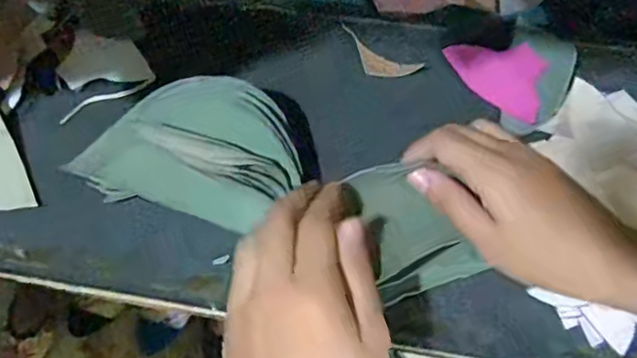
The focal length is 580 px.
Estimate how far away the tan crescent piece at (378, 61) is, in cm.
43.5
